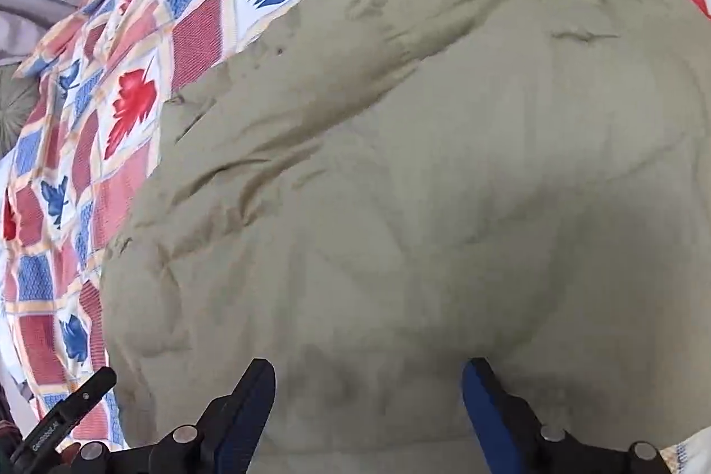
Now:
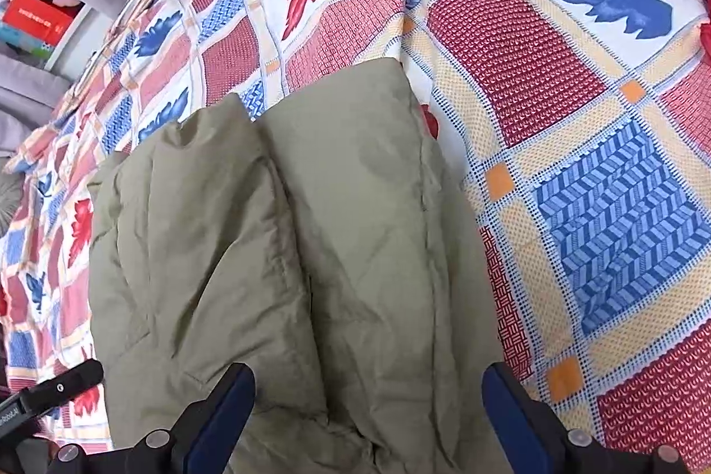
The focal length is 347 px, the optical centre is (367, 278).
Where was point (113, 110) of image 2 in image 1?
out of view
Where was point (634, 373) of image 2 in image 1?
out of view
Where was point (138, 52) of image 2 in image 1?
out of view
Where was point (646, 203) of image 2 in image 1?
out of view
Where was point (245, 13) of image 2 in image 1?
out of view
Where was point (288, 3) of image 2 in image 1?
out of view
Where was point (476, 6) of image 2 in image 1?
out of view
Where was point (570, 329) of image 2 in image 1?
out of view
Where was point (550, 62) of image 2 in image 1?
out of view
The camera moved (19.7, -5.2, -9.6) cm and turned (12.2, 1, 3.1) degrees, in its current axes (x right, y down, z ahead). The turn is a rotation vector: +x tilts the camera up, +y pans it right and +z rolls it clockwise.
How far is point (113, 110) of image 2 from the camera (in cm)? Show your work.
In image 1: out of view, so can't triangulate
Depth by eye ~ 49.4 cm
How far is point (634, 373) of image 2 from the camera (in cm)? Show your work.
In image 1: out of view, so can't triangulate
Depth by eye ~ 12.3 cm
